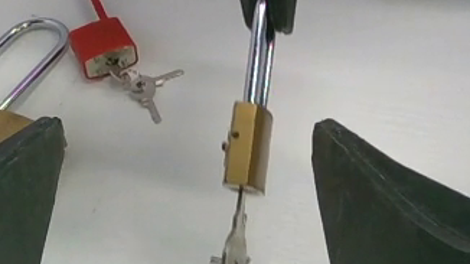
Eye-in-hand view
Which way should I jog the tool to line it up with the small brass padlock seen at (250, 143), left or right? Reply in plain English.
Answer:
Should be right.
